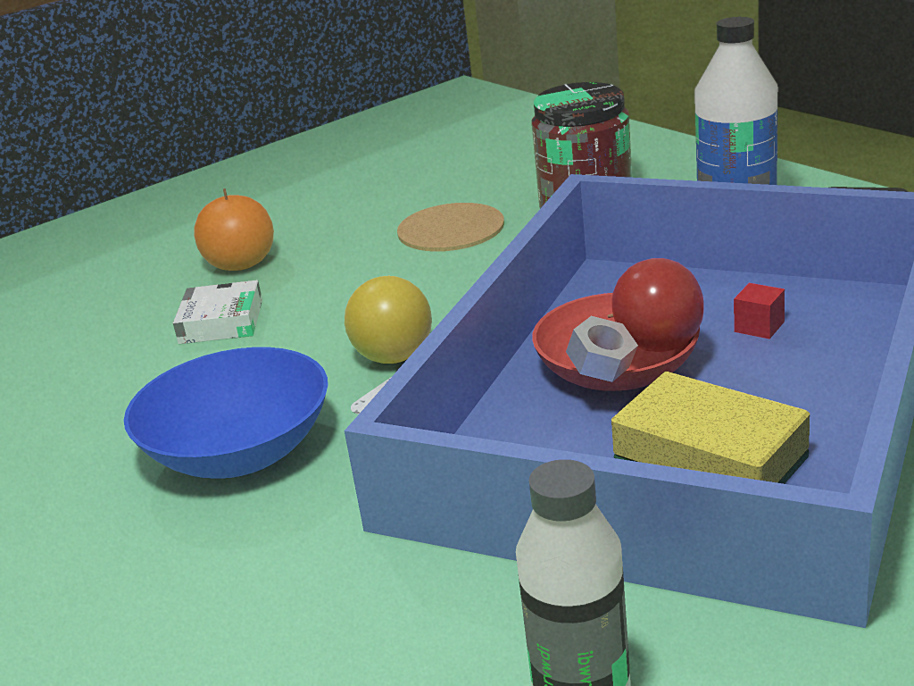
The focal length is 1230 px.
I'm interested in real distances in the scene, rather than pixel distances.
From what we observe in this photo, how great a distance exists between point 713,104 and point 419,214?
313 mm

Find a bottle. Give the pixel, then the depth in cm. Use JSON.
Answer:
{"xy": [571, 582], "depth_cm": 56.2}

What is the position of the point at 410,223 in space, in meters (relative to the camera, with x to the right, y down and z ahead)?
(-0.045, -0.113, 1.170)

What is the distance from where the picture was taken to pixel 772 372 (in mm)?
865

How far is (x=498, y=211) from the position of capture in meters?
1.171

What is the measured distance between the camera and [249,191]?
4.284ft

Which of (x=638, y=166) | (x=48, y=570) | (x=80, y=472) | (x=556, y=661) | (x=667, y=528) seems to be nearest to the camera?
(x=556, y=661)

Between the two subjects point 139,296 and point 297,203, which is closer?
point 139,296

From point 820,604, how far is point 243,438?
41.5 cm

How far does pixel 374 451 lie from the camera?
2.390ft

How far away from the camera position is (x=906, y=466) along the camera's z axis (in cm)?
76.0

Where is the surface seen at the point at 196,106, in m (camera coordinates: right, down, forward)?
(-0.287, -0.261, 1.361)

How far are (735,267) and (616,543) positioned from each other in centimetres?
48.1

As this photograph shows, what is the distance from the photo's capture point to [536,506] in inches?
22.12

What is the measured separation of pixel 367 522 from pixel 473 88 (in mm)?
875

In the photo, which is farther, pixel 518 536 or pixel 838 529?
pixel 518 536

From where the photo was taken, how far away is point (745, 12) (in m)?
4.103

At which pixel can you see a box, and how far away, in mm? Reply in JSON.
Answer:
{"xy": [218, 312], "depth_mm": 1014}

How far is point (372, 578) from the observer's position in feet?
2.386
